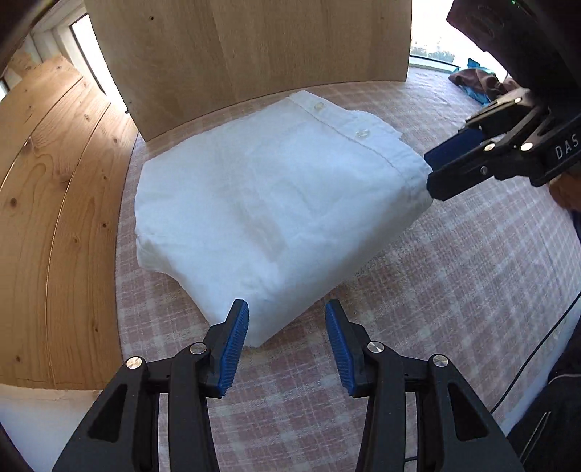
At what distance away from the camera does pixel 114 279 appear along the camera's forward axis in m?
0.198

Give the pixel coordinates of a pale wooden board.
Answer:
[254,47]

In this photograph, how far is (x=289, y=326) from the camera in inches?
6.67

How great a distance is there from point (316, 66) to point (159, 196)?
0.339 m

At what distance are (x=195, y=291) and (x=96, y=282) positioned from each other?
0.150 meters

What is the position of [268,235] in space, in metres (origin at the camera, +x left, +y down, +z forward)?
(0.012, -0.006, 0.149)

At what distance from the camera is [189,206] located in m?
0.182

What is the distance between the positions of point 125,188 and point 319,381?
1.081ft

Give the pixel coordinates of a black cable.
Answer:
(536, 349)

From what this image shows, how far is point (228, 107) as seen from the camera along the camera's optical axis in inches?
11.91

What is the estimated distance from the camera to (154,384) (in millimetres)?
61

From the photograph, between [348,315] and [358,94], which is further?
[358,94]

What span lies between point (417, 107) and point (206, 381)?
0.439 metres

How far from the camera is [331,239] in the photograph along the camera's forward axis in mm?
135

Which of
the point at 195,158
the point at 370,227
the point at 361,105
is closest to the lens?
the point at 370,227

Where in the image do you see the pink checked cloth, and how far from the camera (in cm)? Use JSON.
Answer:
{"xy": [435, 291], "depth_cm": 16.8}

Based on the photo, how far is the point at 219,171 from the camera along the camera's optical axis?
0.652ft

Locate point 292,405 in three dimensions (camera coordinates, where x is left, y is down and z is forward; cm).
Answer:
(-0.5, 12.7, 14.3)

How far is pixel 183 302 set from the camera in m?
0.183

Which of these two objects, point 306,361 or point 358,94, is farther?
point 358,94

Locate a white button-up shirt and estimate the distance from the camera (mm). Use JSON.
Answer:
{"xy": [272, 203], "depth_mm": 160}
